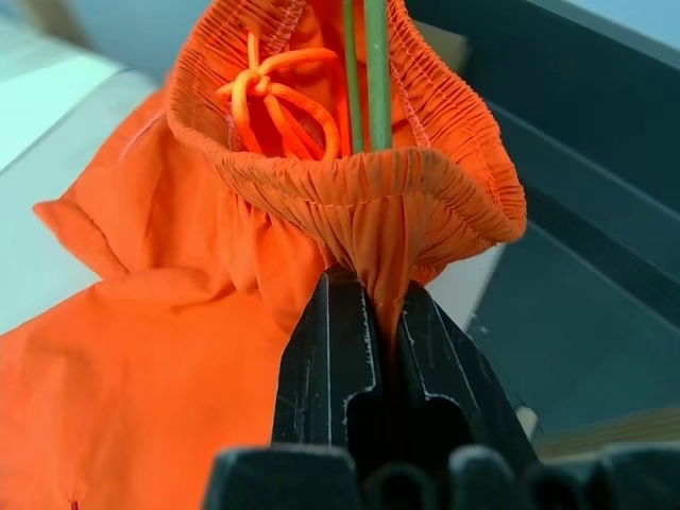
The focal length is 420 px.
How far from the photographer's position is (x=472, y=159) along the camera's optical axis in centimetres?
12.4

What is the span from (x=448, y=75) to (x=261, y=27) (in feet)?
0.213

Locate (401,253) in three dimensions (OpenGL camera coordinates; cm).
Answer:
(1.1, 0.0, -7.1)

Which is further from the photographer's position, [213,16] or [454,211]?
[213,16]

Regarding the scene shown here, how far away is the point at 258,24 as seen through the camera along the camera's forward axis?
14.1 centimetres

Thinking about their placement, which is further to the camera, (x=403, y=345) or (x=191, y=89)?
(x=191, y=89)

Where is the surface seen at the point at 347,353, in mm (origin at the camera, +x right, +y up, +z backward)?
(2, -15, -62)

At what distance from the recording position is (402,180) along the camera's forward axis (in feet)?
0.208

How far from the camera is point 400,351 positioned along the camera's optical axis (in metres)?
0.067

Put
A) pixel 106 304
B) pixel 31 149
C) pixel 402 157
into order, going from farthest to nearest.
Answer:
pixel 31 149
pixel 106 304
pixel 402 157

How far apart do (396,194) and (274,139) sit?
0.262ft

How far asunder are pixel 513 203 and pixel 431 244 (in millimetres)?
41

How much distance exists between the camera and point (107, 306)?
0.631 feet

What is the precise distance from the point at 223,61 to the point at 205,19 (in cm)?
1.4

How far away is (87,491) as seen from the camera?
157 millimetres

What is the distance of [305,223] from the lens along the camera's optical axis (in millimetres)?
78

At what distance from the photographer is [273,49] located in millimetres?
145
